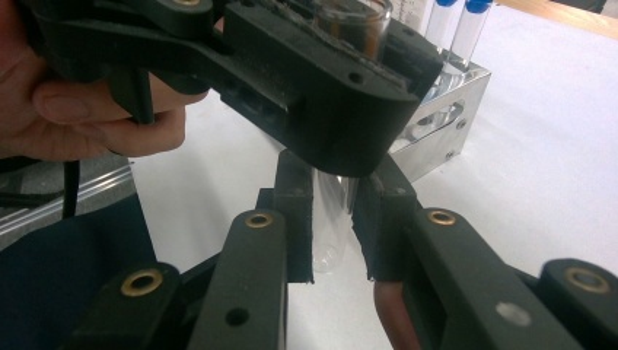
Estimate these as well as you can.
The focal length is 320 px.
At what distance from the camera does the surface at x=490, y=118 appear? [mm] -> 278 millimetres
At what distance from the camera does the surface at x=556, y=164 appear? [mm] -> 238 millimetres
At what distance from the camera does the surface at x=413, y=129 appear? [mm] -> 199 millimetres
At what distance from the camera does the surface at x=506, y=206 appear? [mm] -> 219 millimetres
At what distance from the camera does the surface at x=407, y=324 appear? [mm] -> 77 millimetres
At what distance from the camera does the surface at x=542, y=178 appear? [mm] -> 231 millimetres
